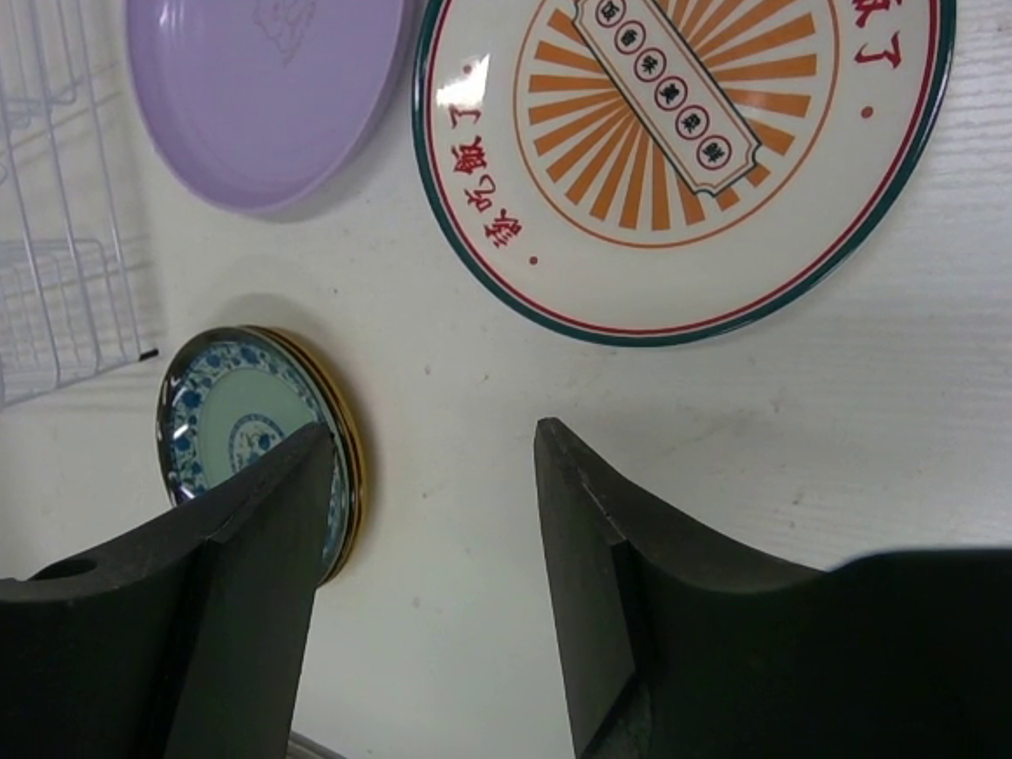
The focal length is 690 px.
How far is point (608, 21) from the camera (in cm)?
24.2
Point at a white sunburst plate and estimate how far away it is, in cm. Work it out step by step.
Position in the image: (672, 117)
Opposite edges: (416, 133), (929, 133)
Apparent span = 929 − 416 = 513 px
Actual span ≈ 17.4 cm
Depth = focal length × actual span ÷ apparent span = 690 × 17.4 ÷ 513 = 23.4 cm
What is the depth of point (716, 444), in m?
0.256
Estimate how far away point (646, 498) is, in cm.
9.6
